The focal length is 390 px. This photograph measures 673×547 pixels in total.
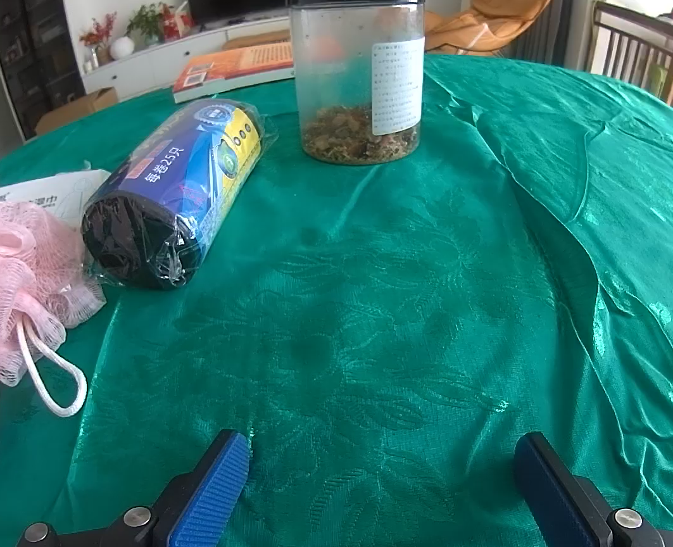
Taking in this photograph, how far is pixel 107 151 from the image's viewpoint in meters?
0.343

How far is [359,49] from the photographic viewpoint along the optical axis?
0.196 m

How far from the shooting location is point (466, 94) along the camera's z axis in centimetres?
35.2

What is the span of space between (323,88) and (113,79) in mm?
3043

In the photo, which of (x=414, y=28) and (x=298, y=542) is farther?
(x=414, y=28)

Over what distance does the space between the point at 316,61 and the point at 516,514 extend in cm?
23.9

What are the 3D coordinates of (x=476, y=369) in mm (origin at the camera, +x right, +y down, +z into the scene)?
(49, 33, 129)

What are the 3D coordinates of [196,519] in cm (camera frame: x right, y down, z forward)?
(-3.3, 5.3, 7.1)

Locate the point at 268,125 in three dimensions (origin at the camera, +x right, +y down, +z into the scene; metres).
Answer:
(-0.058, -0.126, 0.312)

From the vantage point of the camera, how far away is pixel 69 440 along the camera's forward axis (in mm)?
121

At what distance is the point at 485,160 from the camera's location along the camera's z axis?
23.4cm

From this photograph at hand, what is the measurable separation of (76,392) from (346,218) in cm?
15.4

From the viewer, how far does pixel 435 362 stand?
0.133 m

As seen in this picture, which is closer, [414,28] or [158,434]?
[158,434]

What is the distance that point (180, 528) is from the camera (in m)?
0.064

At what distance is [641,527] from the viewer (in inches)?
1.92

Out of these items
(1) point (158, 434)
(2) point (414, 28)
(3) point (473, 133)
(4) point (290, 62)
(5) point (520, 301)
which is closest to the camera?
(1) point (158, 434)

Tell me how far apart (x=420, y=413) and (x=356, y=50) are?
19.0cm

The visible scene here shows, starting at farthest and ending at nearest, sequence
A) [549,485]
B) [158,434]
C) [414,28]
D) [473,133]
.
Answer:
[473,133]
[414,28]
[158,434]
[549,485]

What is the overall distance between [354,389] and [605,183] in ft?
0.756

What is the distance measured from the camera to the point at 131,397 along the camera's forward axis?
0.134 metres

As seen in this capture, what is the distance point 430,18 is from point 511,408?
2215 millimetres
